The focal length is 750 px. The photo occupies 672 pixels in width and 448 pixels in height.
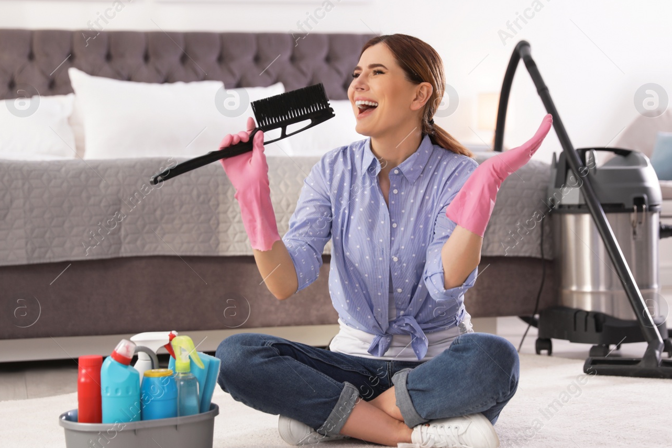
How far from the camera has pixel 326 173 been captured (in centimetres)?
151

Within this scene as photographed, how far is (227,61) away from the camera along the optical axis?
3.80 m

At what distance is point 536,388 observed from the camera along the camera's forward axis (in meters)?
1.88

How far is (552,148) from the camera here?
14.3 feet

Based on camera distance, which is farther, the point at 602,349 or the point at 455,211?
the point at 602,349

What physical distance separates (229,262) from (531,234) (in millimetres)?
918

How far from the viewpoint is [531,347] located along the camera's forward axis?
249 cm

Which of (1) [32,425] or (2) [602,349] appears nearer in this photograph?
(1) [32,425]

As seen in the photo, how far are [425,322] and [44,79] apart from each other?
2.80 m

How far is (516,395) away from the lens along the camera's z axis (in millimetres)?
1802

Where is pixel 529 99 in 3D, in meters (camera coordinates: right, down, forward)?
(1.11, -0.71, 4.30)

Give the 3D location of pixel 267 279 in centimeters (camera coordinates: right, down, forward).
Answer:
(-12, 10, 133)

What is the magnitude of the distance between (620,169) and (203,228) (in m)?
1.23

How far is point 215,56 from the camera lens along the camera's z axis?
379 cm

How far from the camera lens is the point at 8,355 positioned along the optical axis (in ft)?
7.09

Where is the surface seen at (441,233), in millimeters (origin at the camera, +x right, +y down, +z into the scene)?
(188, 16, 1351)

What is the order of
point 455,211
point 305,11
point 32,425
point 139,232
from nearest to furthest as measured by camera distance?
point 455,211
point 32,425
point 139,232
point 305,11

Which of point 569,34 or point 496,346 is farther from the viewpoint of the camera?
point 569,34

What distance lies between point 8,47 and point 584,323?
2.89m

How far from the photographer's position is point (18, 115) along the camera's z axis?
3.17 meters

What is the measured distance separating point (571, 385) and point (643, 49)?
3205mm

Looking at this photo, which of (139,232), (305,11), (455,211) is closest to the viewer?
(455,211)

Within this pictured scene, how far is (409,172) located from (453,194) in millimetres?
109
